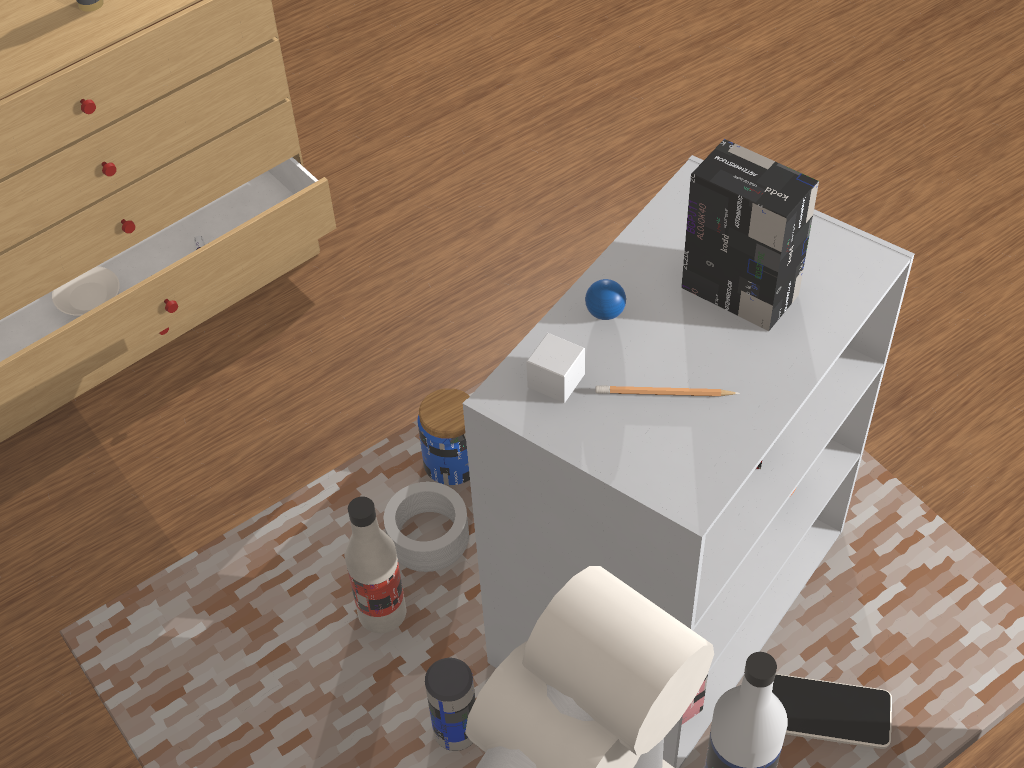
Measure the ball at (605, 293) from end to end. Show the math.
True size ≈ 3.8 cm
Edges: (605, 279), (605, 319)
Size in the image = 319 - 279 = 40 px
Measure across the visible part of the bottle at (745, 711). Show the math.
True size ≈ 7.2 cm
Edges: (715, 706), (786, 718)
Size in the image = sqrt((786 - 715)^2 + (718 - 706)^2) = 72 px
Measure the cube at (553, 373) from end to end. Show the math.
True size ≈ 5.4 cm
Edges: (544, 394), (567, 341)
Size in the image = sqrt((567 - 544)^2 + (394 - 341)^2) = 58 px
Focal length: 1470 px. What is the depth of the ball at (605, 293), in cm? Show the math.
Distance = focal length * true size / size in the image = 1470 * 3.8 / 40 = 139.7 cm
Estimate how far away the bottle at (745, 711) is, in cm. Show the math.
Distance = focal length * true size / size in the image = 1470 * 7.2 / 72 = 147.0 cm
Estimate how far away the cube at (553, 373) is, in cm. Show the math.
Distance = focal length * true size / size in the image = 1470 * 5.4 / 58 = 136.9 cm
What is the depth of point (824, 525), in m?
1.870
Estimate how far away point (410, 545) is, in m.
1.823
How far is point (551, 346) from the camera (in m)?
1.363
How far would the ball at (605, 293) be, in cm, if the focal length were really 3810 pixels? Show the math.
Distance = focal length * true size / size in the image = 3810 * 3.8 / 40 = 361.9 cm
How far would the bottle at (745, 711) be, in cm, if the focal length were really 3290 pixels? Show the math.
Distance = focal length * true size / size in the image = 3290 * 7.2 / 72 = 329.0 cm
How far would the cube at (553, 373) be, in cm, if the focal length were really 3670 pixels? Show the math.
Distance = focal length * true size / size in the image = 3670 * 5.4 / 58 = 341.7 cm
